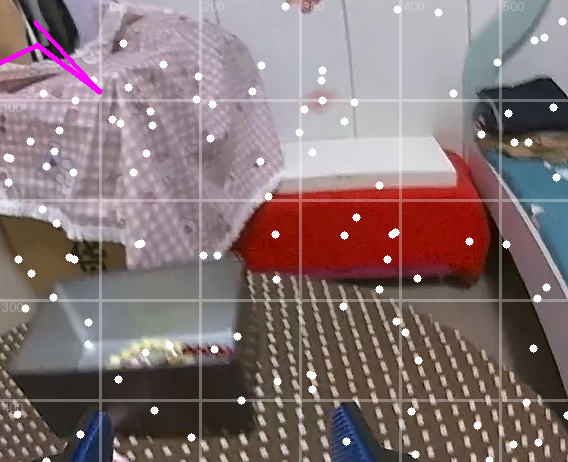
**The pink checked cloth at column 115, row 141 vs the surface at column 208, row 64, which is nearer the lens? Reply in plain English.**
I'd say the pink checked cloth at column 115, row 141.

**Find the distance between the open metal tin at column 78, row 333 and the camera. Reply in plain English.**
Close to 32.2 centimeters.

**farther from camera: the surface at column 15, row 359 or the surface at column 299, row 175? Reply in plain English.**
The surface at column 299, row 175, I'd say.

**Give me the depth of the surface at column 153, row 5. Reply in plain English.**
The surface at column 153, row 5 sits about 133.2 centimeters away.

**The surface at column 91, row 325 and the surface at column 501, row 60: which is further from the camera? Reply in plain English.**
The farther one is the surface at column 501, row 60.

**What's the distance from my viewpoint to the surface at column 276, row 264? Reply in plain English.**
Looks like 139.3 centimeters.

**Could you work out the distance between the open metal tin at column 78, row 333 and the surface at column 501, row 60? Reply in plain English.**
Just about 148.1 centimeters.

